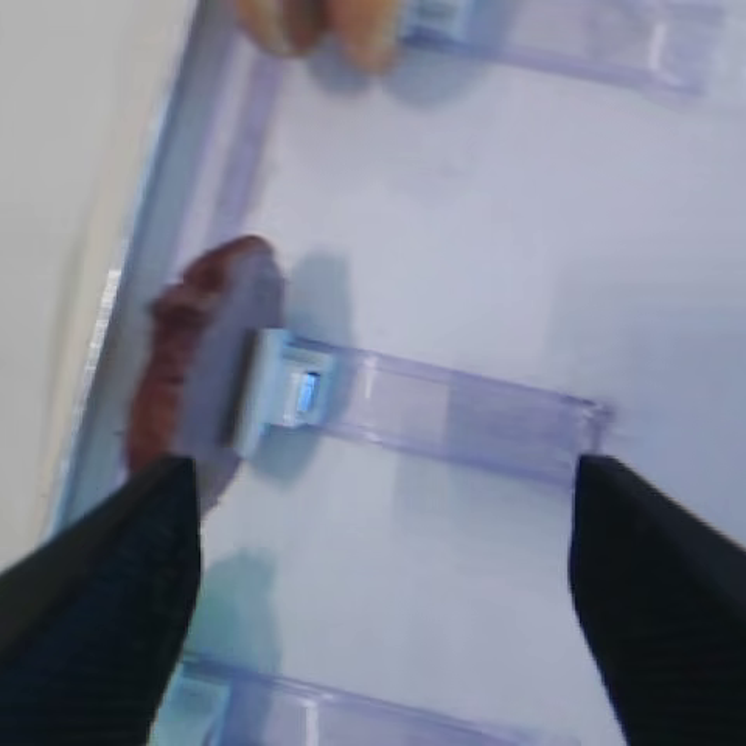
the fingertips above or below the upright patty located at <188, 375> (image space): Below.
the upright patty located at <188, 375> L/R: Left.
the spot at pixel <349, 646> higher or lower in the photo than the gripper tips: Lower.
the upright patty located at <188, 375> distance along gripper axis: 7.0 cm.
